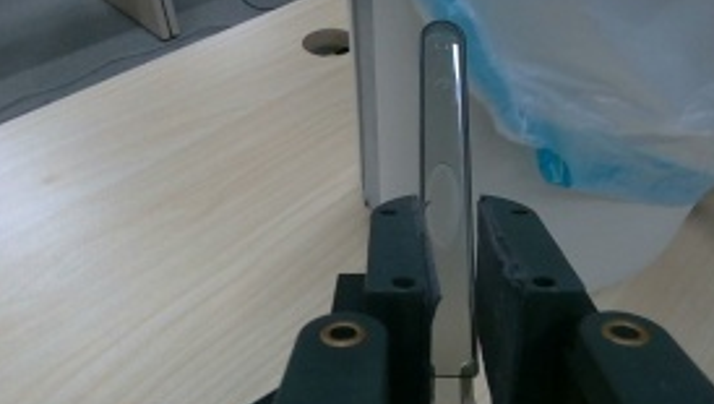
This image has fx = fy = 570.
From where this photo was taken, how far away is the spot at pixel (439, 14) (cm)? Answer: 16.7
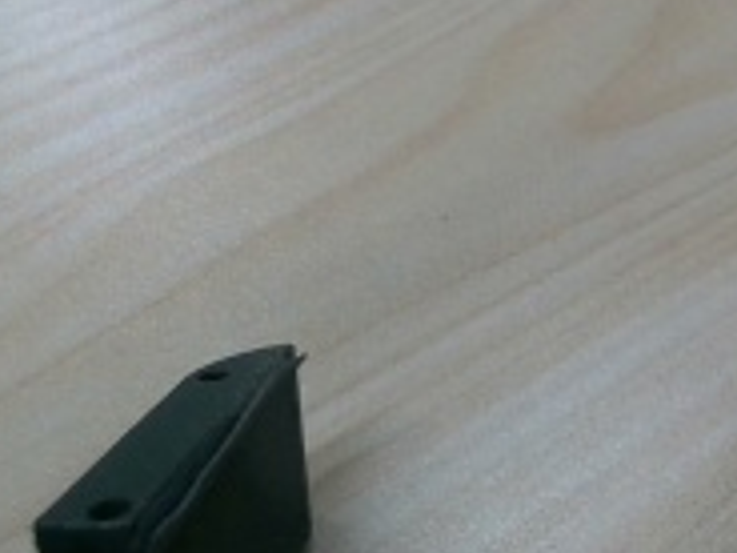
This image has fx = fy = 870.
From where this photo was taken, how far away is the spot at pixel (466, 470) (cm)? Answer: 10.9
